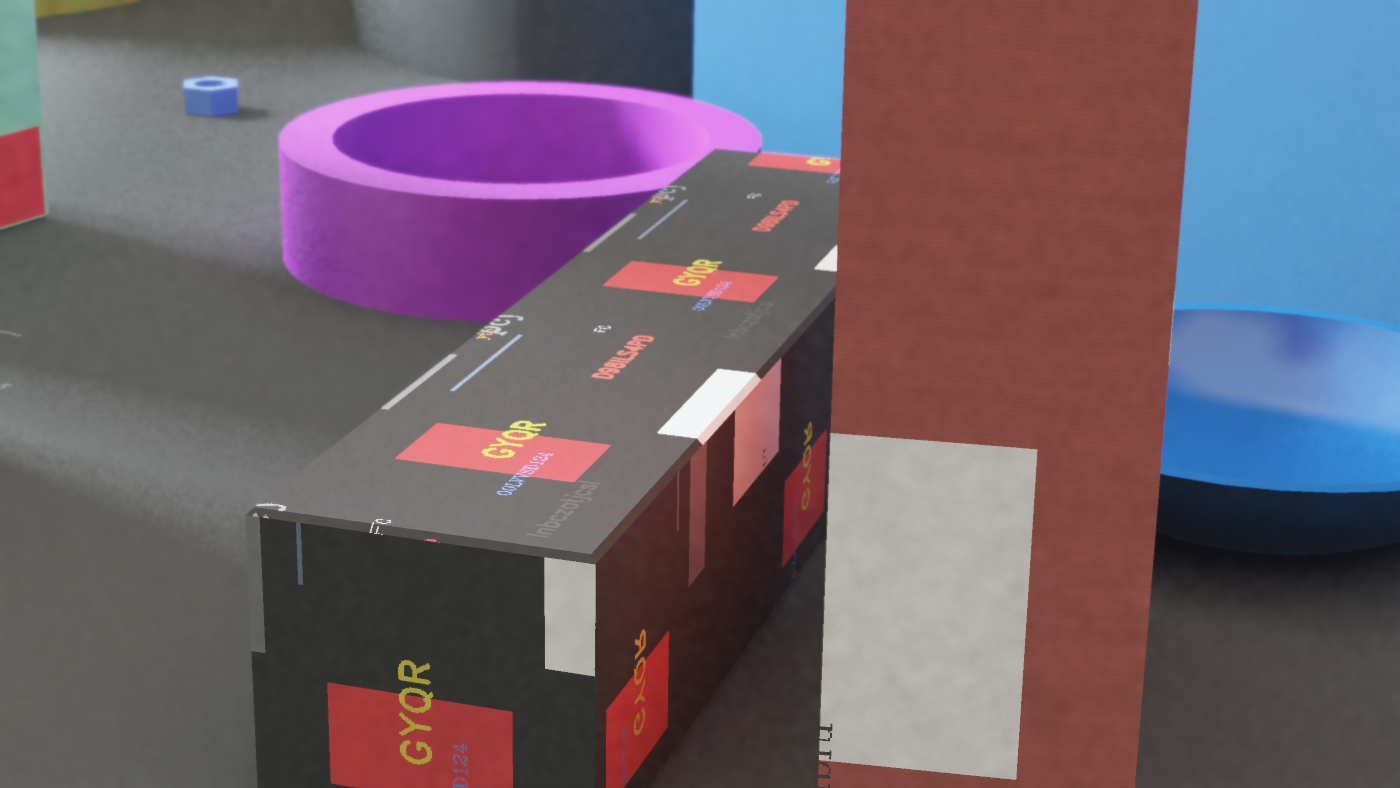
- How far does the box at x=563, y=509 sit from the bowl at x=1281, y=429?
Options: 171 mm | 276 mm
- 171 mm
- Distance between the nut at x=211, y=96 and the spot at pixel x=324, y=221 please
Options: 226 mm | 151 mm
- 151 mm
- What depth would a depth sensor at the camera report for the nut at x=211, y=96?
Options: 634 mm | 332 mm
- 634 mm
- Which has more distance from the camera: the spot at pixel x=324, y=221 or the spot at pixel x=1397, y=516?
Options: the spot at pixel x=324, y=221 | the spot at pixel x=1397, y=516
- the spot at pixel x=324, y=221
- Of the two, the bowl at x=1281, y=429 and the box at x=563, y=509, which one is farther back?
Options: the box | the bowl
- the bowl
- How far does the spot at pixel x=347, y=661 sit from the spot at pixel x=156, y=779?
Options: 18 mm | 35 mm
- 35 mm
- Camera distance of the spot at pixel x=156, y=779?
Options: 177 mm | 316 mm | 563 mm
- 316 mm
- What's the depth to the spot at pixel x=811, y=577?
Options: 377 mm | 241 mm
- 377 mm
